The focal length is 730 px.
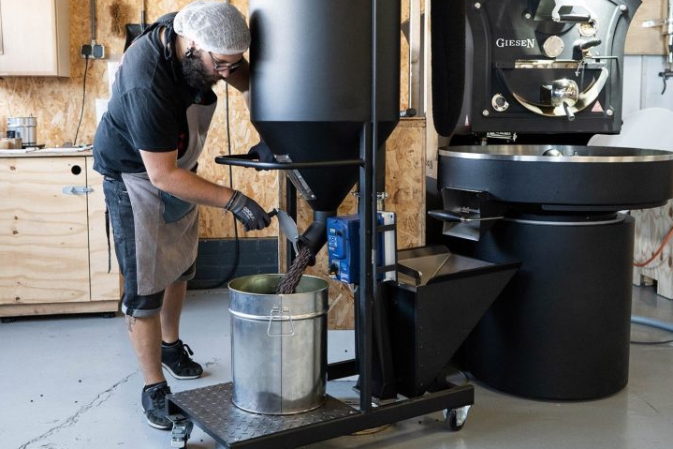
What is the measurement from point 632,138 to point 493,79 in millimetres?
1429

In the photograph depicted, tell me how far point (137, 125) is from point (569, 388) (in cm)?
169

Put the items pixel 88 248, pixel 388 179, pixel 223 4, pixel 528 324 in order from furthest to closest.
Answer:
pixel 88 248 → pixel 388 179 → pixel 528 324 → pixel 223 4

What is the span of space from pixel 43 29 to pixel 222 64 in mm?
2328

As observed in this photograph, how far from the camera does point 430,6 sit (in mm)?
2316

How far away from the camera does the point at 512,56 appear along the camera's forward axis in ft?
9.16

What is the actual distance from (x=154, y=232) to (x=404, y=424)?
1028 millimetres

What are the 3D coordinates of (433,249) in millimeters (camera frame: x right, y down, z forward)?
(357, 92, 2697)

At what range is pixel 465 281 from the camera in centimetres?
232

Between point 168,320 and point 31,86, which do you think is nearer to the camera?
point 168,320

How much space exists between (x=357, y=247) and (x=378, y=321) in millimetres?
274

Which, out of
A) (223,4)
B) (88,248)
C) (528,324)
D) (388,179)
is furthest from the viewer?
(88,248)

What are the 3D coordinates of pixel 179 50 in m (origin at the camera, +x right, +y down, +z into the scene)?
(-0.47, -0.52, 2.15)

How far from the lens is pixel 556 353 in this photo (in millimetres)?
2530

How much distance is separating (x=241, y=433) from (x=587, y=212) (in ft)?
4.38

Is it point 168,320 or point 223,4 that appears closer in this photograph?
point 223,4

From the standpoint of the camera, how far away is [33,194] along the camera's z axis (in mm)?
3618

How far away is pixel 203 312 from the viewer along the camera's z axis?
3.87m

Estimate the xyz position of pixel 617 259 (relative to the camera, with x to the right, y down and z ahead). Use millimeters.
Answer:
(953, 116, 2509)

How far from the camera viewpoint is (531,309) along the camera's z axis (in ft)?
8.22

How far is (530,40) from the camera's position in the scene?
2802 millimetres

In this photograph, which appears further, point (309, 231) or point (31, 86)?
point (31, 86)

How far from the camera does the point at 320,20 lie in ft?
6.21
